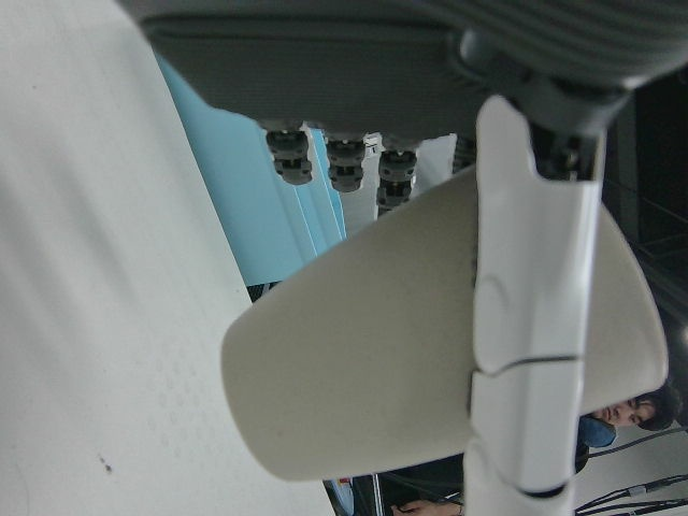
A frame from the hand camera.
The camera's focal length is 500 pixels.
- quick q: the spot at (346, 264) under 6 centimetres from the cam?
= No
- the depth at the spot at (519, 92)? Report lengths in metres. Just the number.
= 0.072
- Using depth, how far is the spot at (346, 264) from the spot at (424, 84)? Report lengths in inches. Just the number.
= 1.9
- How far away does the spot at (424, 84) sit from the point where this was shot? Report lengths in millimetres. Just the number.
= 81
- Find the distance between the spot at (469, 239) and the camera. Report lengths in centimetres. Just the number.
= 10.6
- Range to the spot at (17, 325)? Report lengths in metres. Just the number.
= 0.218
